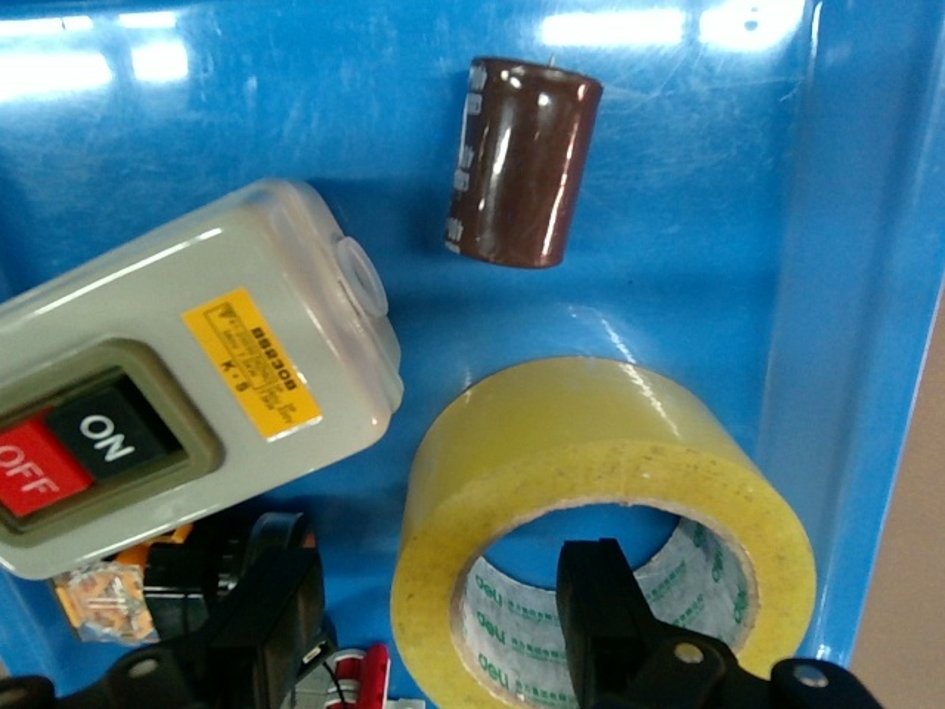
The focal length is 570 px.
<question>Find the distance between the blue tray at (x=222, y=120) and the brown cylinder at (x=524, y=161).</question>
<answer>Roughly 7.8 cm</answer>
